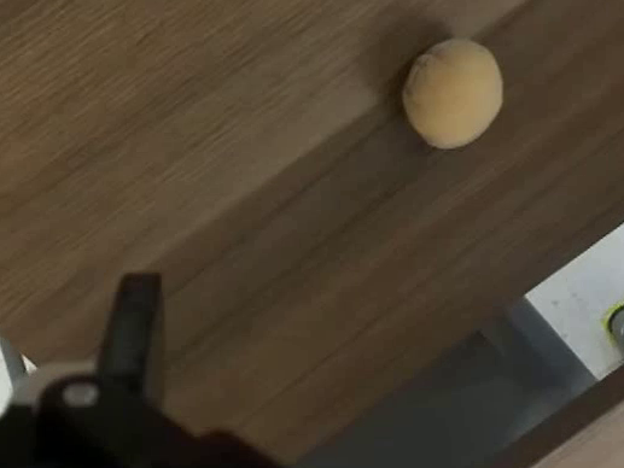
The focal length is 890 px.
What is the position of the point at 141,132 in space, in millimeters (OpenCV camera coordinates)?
(-77, -46, 394)

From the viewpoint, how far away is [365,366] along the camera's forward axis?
1.663 ft

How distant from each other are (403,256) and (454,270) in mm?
35

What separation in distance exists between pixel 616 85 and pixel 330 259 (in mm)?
175

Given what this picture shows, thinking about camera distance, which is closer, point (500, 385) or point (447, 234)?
point (447, 234)

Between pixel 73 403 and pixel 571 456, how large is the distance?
37.0cm

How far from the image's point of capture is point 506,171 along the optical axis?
1.548ft

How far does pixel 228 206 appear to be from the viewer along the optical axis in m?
0.43

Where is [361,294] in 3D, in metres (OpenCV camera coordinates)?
(0.026, 0.033, 0.481)

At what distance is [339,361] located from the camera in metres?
0.50

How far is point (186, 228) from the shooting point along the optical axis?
16.78 inches

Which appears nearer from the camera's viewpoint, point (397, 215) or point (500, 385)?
point (397, 215)

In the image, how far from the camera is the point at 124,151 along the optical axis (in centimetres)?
39.6

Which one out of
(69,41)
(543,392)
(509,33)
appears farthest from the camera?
(543,392)

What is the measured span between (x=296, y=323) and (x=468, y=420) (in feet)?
1.24

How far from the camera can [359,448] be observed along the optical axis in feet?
2.51

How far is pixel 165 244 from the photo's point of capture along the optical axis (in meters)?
0.43

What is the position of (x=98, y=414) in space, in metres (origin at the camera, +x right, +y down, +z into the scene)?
(-0.027, 0.022, 0.110)

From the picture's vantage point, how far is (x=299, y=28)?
15.57 inches

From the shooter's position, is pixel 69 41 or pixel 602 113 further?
pixel 602 113

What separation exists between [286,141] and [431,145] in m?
0.08

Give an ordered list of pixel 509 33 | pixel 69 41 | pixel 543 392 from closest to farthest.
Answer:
1. pixel 69 41
2. pixel 509 33
3. pixel 543 392

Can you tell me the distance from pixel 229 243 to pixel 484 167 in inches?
5.48
